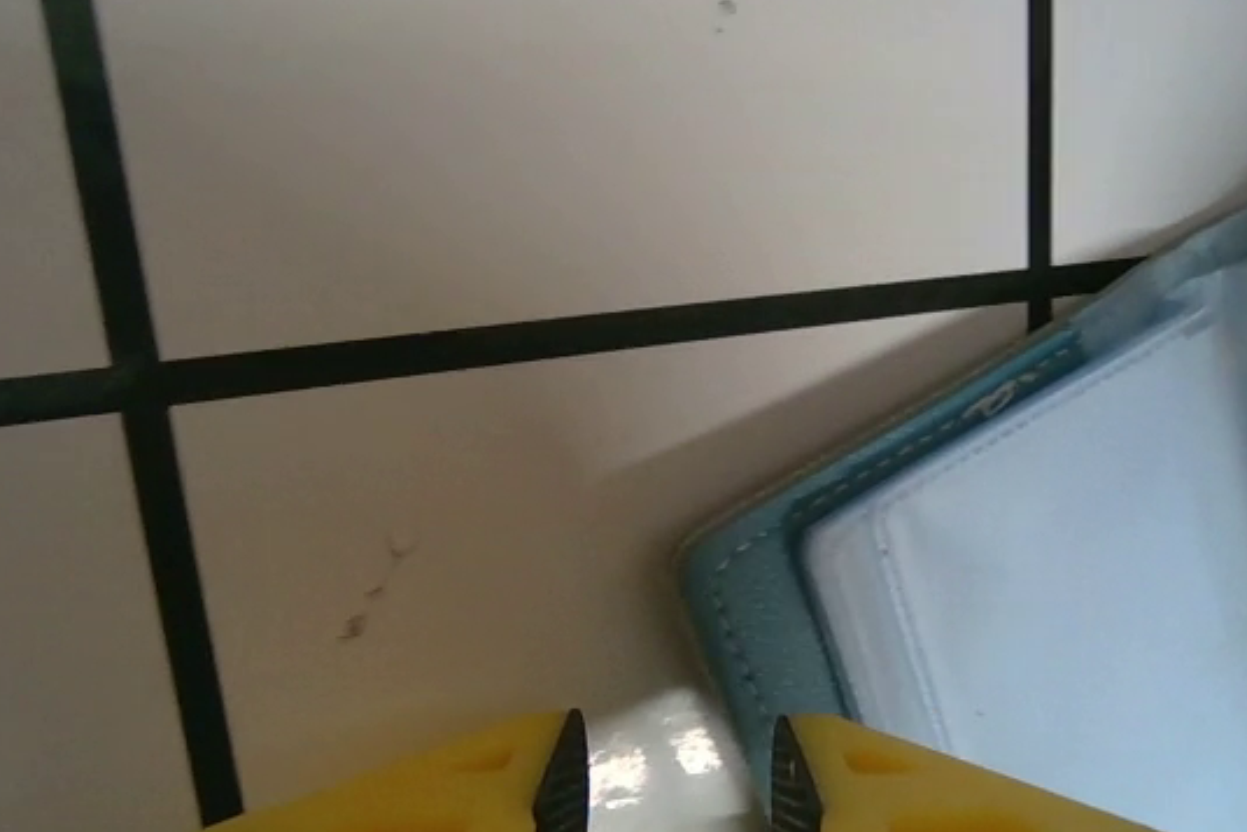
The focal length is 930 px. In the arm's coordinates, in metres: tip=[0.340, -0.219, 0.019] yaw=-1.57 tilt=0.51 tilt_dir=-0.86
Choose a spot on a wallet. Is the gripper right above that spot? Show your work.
Wallet: at (1115, 576)
Spot straight below the gripper: (644, 714)
Offset right in the picture ≈ 0.061 m
Offset up in the picture ≈ 0.010 m
Picture right, in the arm's axes = (cos(yaw), sin(yaw)) = (cos(-1.57), sin(-1.57)) = (0.001, -1.000)
Picture up, in the arm's axes = (-sin(yaw), cos(yaw)) = (1.000, 0.001)
Move = offset right · picture right + offset up · picture up = 0.061 · (0.001, -1.000) + 0.010 · (1.000, 0.001) = (0.010, -0.061) m
Target = tip + move = (0.340, -0.219) + (0.010, -0.061) = (0.350, -0.280) m
Distance to move = √(0.010² + (-0.061)²) = 0.062 m
Lined up (within 0.02 m)? 0.062 ≥ 0.02, so no
